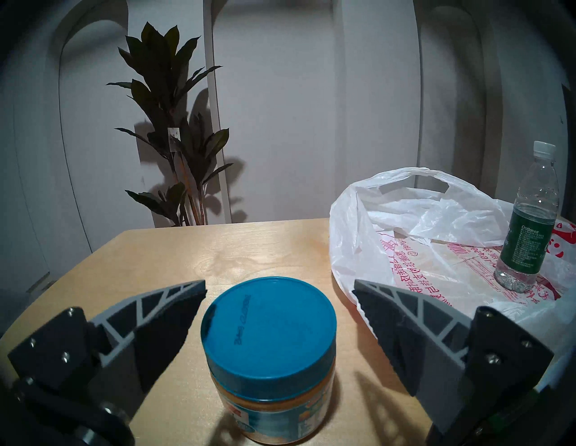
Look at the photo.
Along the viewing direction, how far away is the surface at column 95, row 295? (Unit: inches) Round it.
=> 11 in
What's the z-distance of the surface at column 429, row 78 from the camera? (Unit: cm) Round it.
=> 136 cm
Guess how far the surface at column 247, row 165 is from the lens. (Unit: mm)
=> 1528 mm
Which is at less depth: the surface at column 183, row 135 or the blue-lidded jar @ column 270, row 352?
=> The blue-lidded jar @ column 270, row 352
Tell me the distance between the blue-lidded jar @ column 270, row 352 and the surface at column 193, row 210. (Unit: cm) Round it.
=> 133 cm
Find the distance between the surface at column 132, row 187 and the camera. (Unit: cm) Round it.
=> 151 cm
